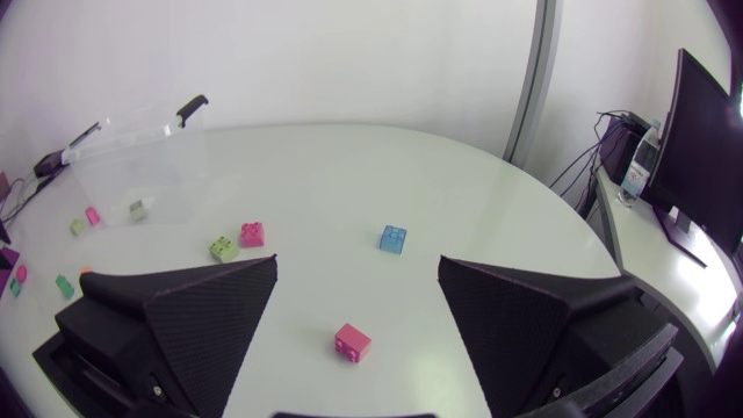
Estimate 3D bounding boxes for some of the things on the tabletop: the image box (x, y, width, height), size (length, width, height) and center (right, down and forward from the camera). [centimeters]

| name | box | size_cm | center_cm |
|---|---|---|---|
| blue toy brick | [380, 225, 26, 29] | [3.1, 2.9, 2.0] | [3.1, 4.6, 37.4] |

